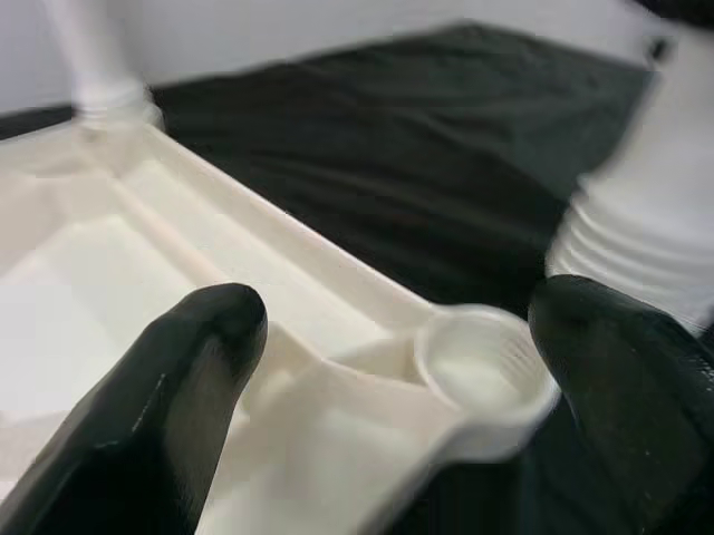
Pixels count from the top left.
Query: Is pixel (415, 184) nearer to the point the photo was taken from than the socket at pixel (480, 369)? Reply YES or NO.
Result: NO.
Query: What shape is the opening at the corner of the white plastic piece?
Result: Round, like a ring
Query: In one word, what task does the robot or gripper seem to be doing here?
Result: Assembly
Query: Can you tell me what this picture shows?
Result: Two dark gripper fingers are close to a white plastic tray-like piece with a round corner socket, with white posts nearby and a black cloth behind it.
Query: Report the point-to-point distance between the socket at pixel (480, 369) and pixel (174, 224).
Result: 8.5 in.
Query: Which is farther out, pixel (233, 354) or pixel (347, 213)?
Result: Pixel (347, 213).
Query: Please determine how far apart pixel (118, 157) and pixel (347, 213) are.
Result: 7.2 in.
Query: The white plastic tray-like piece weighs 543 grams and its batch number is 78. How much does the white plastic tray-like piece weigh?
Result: It weighs 543 grams.
